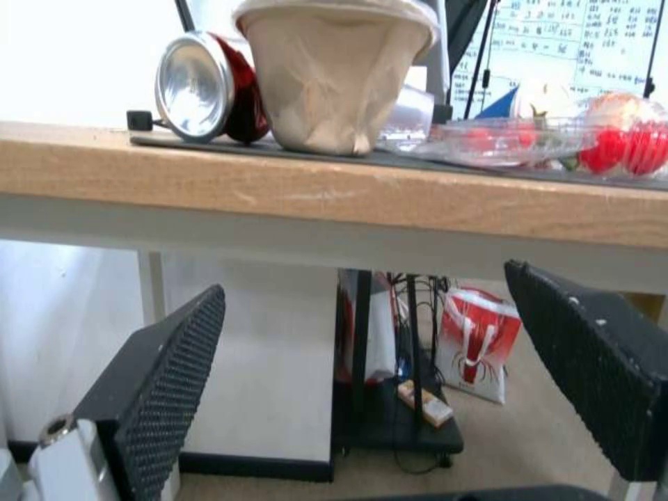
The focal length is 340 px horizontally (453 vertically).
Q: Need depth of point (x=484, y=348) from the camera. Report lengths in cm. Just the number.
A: 131.2
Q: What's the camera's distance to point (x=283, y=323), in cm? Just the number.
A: 88.4
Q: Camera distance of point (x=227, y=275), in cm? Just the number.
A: 85.8
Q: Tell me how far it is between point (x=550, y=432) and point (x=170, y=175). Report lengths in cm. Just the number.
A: 146.6
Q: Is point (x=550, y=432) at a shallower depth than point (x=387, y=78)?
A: No
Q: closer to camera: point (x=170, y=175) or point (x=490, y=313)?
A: point (x=170, y=175)
